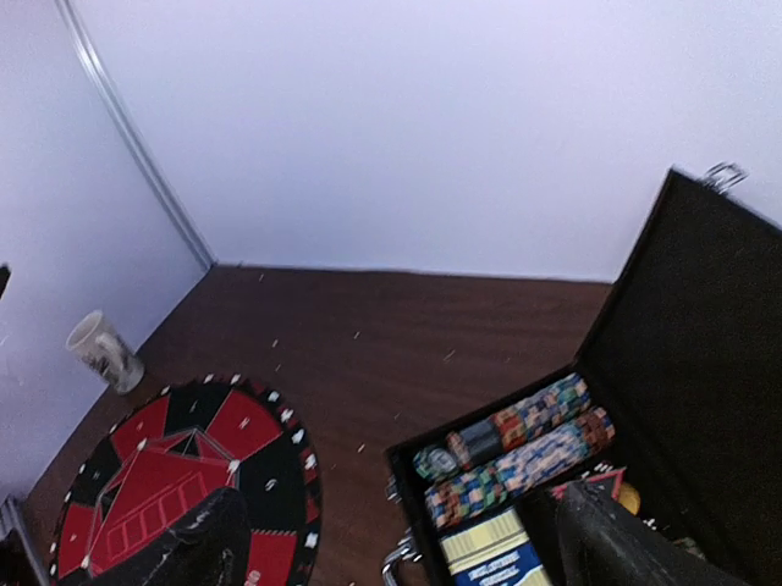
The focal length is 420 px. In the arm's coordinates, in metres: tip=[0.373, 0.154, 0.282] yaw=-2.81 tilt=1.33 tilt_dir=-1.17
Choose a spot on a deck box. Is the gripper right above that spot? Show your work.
Deck box: pixel (491, 556)
Going straight down, the gripper lands: below the picture
Gap right in the picture ~ -0.003 m
Gap up in the picture ~ 0.047 m
Picture right, in the arm's axes = (cos(yaw), sin(yaw)) = (cos(-2.81), sin(-2.81)) = (-0.946, -0.326)
Picture up, in the arm's axes = (-sin(yaw), cos(yaw)) = (0.326, -0.946)
Move = gap right * picture right + gap up * picture up = -0.003 * (-0.946, -0.326) + 0.047 * (0.326, -0.946) = (0.018, -0.043) m
New position = tip + move = (0.373, 0.154) + (0.018, -0.043) = (0.391, 0.111) m
Distance to move = sqrt(0.018**2 + (-0.043)**2) = 0.047 m
Lined up (within 0.02 m)? 0.047 >= 0.02, so no
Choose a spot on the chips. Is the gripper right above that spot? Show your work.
Chips: pixel (521, 466)
Going straight down, the gripper lands: below the picture
Gap right in the picture ~ 0.031 m
Gap up in the picture ~ 0.112 m
Picture right, in the arm's axes = (cos(yaw), sin(yaw)) = (cos(-2.81), sin(-2.81)) = (-0.946, -0.326)
Picture up, in the arm's axes = (-sin(yaw), cos(yaw)) = (0.326, -0.946)
Move = gap right * picture right + gap up * picture up = 0.031 * (-0.946, -0.326) + 0.112 * (0.326, -0.946) = (0.007, -0.116) m
New position = tip + move = (0.373, 0.154) + (0.007, -0.116) = (0.380, 0.038) m
Distance to move = sqrt(0.007**2 + (-0.116)**2) = 0.116 m
Lined up (within 0.02 m)? 0.116 >= 0.02, so no
